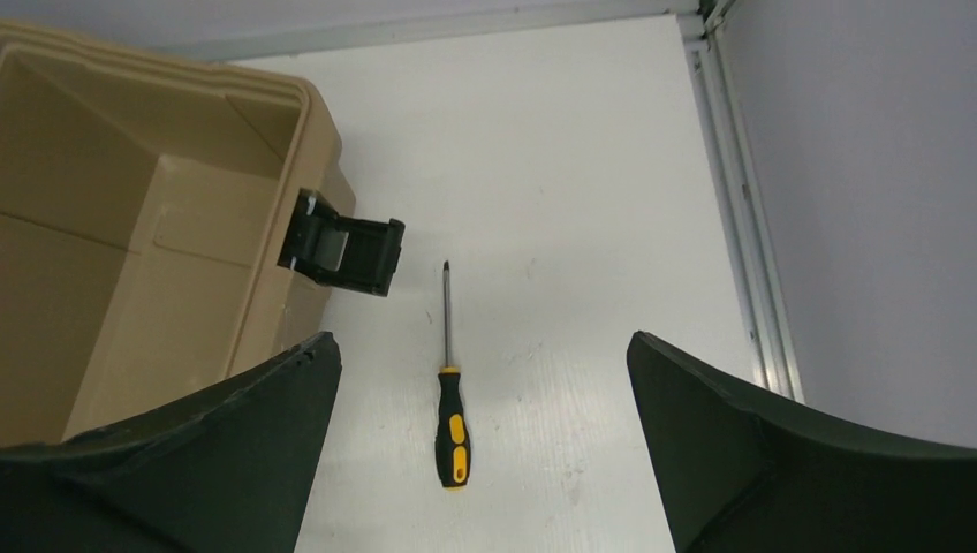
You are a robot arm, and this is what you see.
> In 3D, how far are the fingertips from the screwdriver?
Measured at the fingertips, my distance to the screwdriver is 11.6 inches.
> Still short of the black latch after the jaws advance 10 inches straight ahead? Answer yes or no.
No
